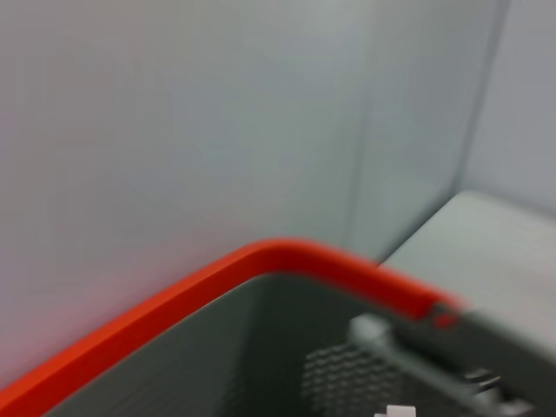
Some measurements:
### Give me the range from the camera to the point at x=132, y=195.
Its depth is about 27.5cm.

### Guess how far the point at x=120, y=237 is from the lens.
The point at x=120, y=237 sits about 27.9cm away.

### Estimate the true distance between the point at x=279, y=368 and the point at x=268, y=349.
About 2.4cm apart.

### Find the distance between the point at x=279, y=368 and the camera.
Looks like 40.4cm.

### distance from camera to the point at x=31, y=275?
The depth is 24.3cm.

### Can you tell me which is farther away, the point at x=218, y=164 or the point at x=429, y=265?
The point at x=429, y=265 is the farther one.

